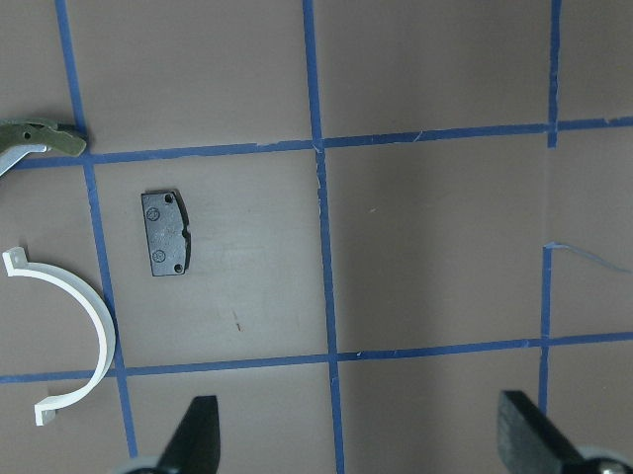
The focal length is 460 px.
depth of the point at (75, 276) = 49.3 cm
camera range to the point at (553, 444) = 11.2 cm
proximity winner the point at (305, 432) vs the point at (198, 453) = the point at (198, 453)
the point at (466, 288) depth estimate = 50.5 cm
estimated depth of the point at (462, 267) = 50.0 cm
